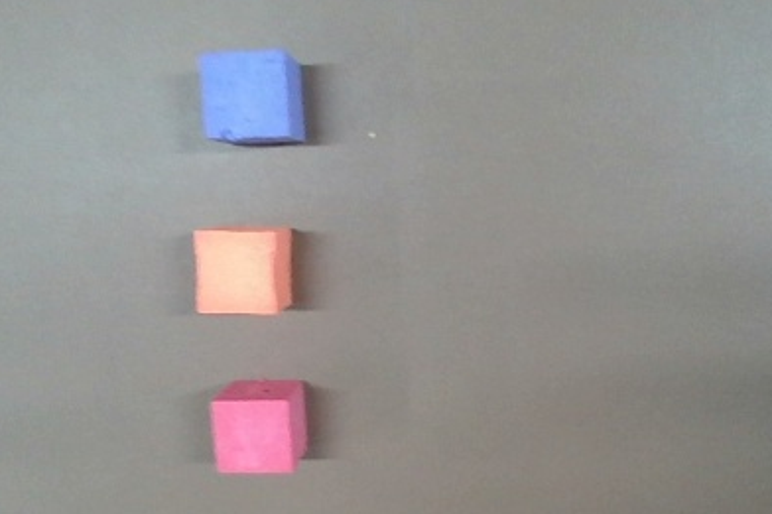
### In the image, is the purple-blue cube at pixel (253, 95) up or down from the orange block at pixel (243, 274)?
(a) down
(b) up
b

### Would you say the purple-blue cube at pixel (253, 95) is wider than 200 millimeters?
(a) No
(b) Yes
a

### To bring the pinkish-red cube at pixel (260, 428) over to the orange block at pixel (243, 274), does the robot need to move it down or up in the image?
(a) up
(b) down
a

